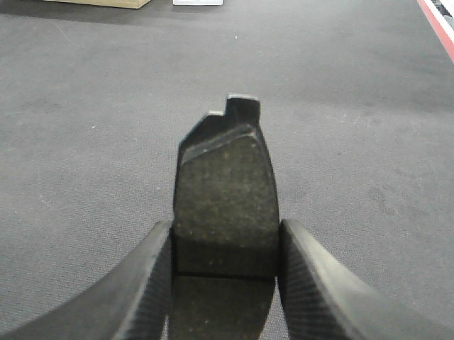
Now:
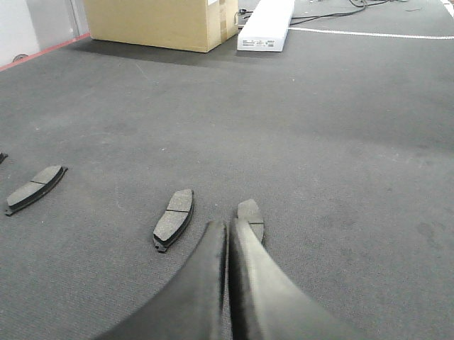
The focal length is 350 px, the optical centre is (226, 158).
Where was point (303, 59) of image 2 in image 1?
[245, 14]
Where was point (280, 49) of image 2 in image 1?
[220, 2]
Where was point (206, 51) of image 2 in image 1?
[138, 7]
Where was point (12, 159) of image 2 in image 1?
out of view
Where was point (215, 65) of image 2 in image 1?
[149, 23]
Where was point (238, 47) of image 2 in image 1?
[174, 2]
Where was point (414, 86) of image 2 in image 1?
[358, 38]
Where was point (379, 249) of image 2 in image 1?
[331, 221]
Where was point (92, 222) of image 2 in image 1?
[11, 223]
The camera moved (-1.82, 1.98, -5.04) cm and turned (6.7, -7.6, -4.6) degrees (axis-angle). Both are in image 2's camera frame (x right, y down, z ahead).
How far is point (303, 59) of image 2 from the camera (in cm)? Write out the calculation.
Match in image 1: (245, 14)
Lens distortion: small
Corrected for the turn = (245, 14) rotated by (-6.7, 7.6, 4.6) degrees = (300, 62)
Shift in x = 300 − 303 = -3 px, too small to triangulate
Estimated depth ≈ 101.1 cm
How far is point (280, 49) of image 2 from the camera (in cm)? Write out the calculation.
Match in image 1: (220, 2)
Lens distortion: small
Corrected for the turn = (220, 2) rotated by (-6.7, 7.6, 4.6) degrees = (276, 50)
Shift in x = 276 − 280 = -4 px, too small to triangulate
Estimated depth ≈ 106.8 cm
